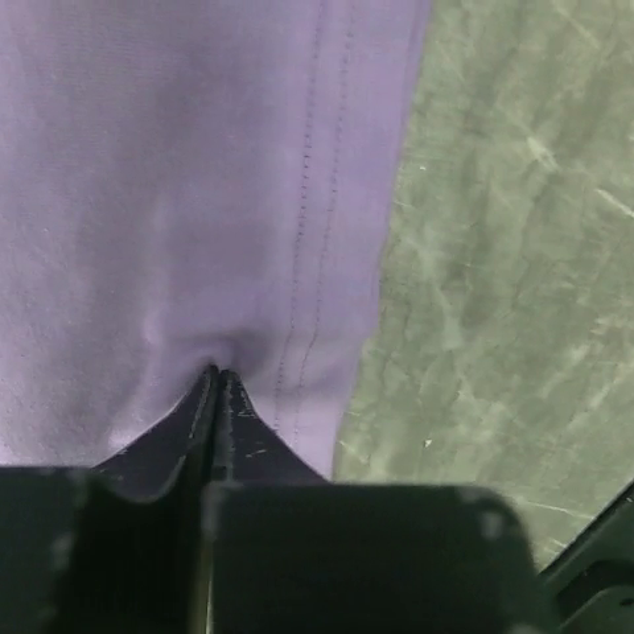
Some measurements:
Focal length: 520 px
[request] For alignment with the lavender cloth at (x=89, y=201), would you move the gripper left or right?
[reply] left
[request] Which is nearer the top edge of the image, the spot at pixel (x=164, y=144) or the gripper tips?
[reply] the spot at pixel (x=164, y=144)
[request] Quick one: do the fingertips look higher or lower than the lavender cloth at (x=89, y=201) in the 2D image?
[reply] lower
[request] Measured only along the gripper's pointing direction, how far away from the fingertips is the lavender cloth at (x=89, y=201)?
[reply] 1.5 cm
